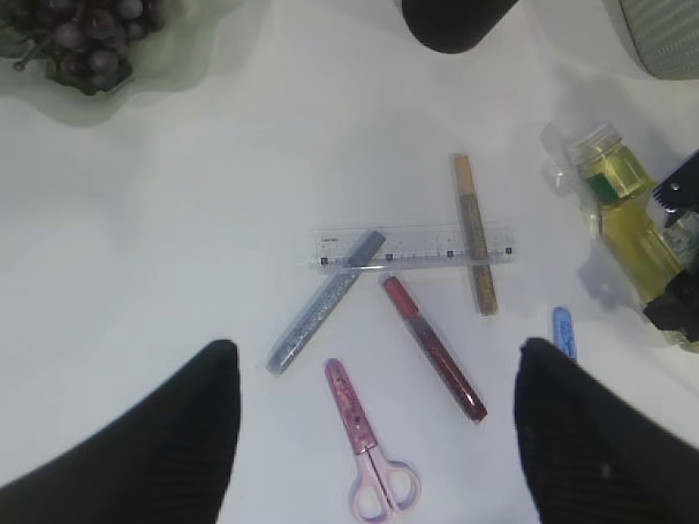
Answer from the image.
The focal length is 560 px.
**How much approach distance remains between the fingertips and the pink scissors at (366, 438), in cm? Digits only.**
23.2

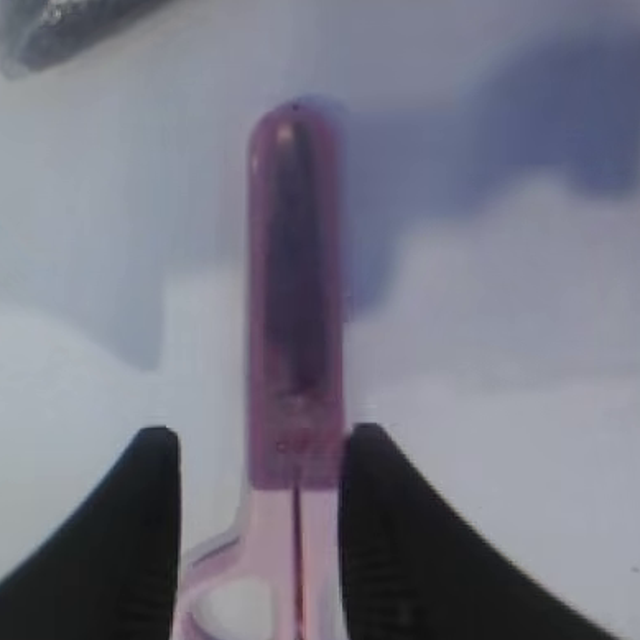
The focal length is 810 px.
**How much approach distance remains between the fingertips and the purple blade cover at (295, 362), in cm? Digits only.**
2.7

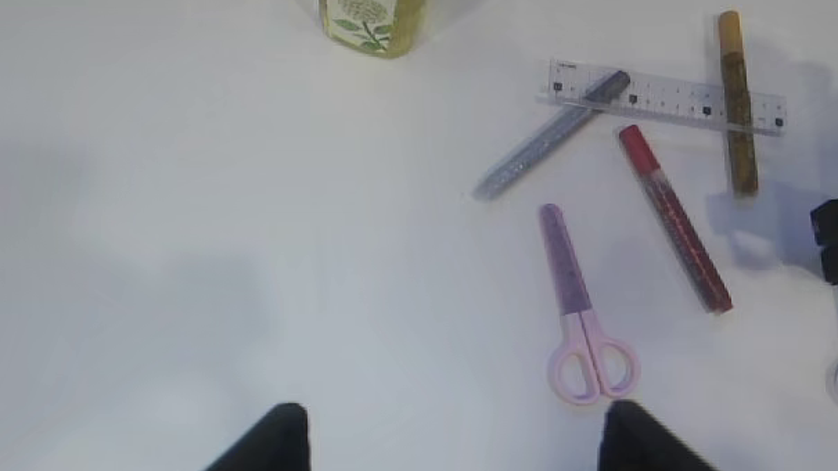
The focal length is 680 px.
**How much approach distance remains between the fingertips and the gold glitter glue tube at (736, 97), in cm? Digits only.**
35.8

